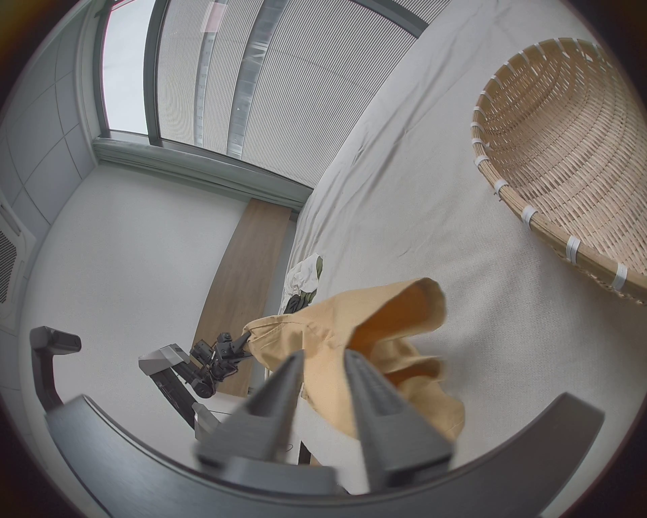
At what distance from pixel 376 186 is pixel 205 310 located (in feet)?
3.79

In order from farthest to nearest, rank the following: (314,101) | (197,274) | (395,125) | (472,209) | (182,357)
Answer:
(197,274) > (314,101) > (395,125) > (182,357) > (472,209)

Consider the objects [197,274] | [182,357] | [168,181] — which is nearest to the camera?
[182,357]

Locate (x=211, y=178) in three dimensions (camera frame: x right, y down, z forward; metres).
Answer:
(-0.955, -0.687, 1.256)

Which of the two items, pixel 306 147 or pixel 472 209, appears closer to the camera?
pixel 472 209

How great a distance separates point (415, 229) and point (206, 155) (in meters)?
1.71

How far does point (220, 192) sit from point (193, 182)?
0.928 ft

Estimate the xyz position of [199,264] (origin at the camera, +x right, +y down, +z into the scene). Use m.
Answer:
(-0.904, 0.038, 1.119)

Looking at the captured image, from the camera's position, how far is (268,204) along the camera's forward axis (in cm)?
152.0

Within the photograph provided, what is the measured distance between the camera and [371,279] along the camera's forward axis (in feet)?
1.15

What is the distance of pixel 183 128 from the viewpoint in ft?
3.34

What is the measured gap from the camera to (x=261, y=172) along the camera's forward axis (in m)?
1.31

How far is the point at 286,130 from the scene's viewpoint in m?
1.07

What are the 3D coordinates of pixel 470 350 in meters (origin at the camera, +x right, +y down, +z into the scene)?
(0.155, 0.096, 0.137)

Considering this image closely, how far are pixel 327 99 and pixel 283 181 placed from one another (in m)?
0.71

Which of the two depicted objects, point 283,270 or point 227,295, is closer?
point 227,295

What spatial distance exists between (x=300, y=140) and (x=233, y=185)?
26.66 inches

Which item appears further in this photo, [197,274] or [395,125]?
[197,274]

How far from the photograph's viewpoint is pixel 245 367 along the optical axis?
901 millimetres

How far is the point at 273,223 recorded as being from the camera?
4.757 ft

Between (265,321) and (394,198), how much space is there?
373 millimetres

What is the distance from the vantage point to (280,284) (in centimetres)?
128.4

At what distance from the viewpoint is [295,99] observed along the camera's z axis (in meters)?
0.88
